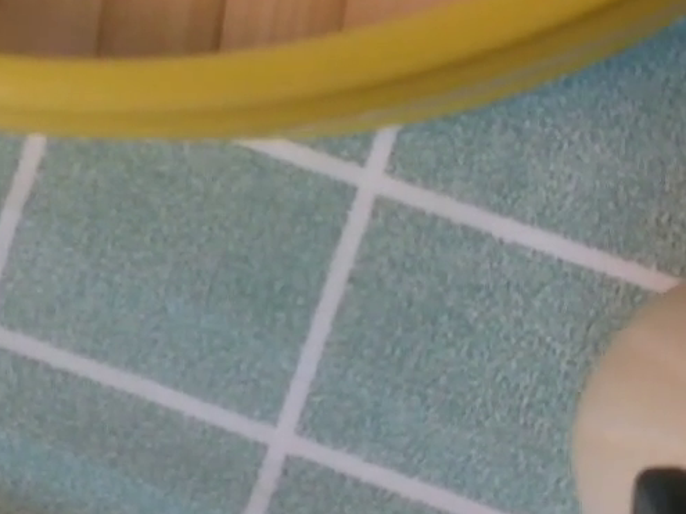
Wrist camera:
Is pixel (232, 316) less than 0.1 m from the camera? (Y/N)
N.
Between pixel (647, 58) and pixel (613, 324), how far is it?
0.037 m.
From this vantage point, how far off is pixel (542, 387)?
0.177 m.
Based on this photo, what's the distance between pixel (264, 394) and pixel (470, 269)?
0.035 m.
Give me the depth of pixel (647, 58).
0.170 m.
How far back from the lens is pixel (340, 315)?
0.180 m.
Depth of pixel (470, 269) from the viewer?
0.177 m.
